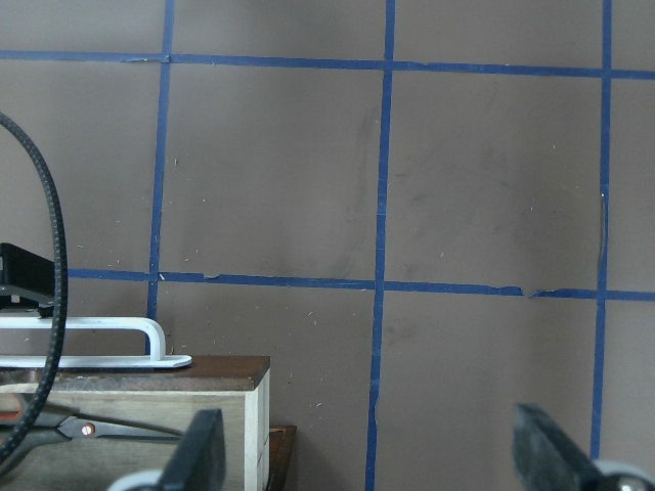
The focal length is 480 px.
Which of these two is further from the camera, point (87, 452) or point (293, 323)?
point (293, 323)

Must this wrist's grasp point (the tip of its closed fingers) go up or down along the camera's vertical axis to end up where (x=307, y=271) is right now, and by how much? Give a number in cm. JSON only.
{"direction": "up", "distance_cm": 3.2}

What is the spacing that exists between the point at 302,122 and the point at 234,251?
0.517 ft

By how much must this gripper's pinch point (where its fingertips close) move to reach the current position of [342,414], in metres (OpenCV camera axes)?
(0.002, 0.122, 0.348)

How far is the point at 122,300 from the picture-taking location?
513mm

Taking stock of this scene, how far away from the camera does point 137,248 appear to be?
51.4 cm

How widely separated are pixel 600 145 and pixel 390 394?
13.79 inches

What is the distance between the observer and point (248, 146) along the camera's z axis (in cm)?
51.5

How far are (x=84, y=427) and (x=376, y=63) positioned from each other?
440 mm

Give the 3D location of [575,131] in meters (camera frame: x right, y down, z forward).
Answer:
(0.266, -0.125, 0.512)

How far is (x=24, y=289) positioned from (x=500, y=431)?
46.3 centimetres

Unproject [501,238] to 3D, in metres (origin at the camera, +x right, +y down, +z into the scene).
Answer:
(0.186, -0.009, 0.510)

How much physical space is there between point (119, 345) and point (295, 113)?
315 mm

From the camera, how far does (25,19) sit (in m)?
0.52

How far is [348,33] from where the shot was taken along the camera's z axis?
516mm

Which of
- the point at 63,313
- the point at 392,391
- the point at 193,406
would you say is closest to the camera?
the point at 63,313

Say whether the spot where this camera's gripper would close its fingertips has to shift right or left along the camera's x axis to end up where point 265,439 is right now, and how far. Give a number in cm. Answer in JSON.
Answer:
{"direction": "left", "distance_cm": 6.3}

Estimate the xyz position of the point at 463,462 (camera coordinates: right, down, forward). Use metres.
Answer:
(0.143, 0.230, 0.506)

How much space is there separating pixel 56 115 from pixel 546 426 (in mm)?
562

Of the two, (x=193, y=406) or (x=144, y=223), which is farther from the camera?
(x=144, y=223)

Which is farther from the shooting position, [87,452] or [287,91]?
[287,91]

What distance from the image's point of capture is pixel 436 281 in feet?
1.67

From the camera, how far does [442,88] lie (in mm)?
514

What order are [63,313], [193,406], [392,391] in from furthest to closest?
[392,391]
[193,406]
[63,313]

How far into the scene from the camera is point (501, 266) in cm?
51.0

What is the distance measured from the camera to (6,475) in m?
0.38

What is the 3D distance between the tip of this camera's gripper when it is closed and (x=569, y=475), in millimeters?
67
